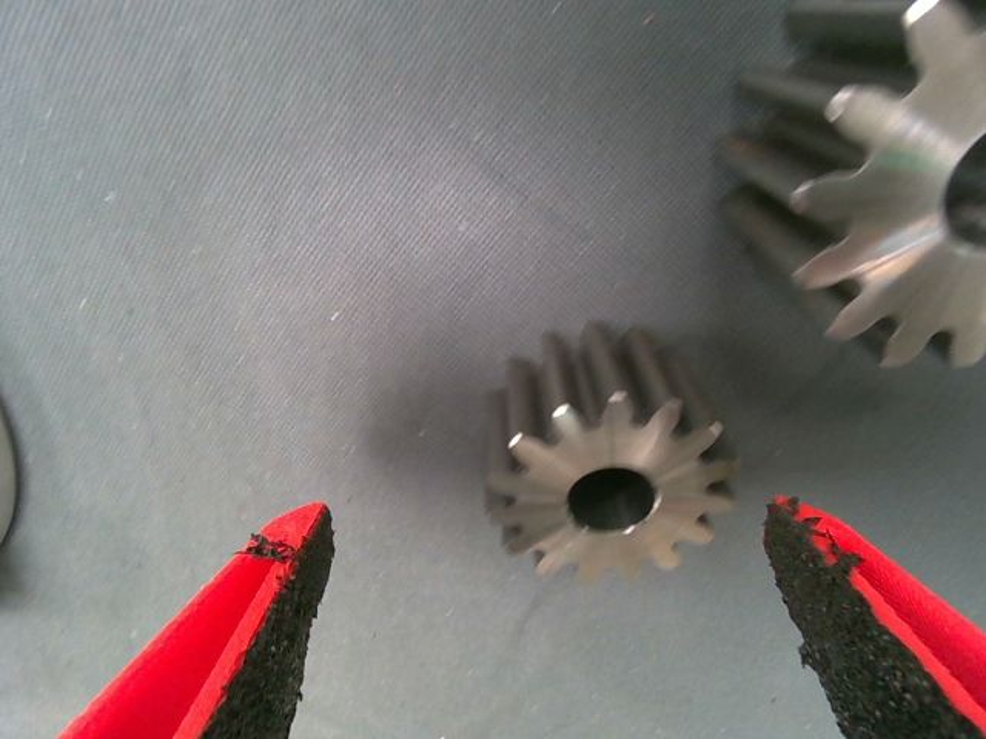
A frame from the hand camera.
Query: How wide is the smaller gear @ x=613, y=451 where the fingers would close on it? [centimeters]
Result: Around 4.1 cm.
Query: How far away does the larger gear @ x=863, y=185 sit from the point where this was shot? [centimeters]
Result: Around 6.9 cm.
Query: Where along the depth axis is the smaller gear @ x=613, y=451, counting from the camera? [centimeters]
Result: Around 9.5 cm.
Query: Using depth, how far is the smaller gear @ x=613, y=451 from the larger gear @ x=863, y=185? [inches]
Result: Around 2.0 in.
